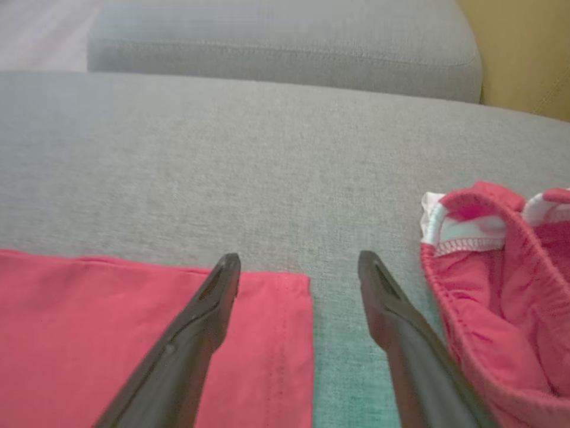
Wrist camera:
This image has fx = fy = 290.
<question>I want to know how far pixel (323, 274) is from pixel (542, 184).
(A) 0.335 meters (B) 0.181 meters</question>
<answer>B</answer>
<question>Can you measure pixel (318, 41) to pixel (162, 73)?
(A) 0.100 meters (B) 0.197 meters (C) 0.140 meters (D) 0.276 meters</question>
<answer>B</answer>
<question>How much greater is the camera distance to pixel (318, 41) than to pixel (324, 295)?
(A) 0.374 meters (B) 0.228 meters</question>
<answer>B</answer>
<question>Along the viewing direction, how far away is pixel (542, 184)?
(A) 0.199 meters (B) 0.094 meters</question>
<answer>A</answer>
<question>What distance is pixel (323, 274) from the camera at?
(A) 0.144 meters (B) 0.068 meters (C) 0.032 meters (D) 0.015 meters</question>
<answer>A</answer>
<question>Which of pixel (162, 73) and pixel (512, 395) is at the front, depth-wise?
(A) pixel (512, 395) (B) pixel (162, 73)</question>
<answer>A</answer>
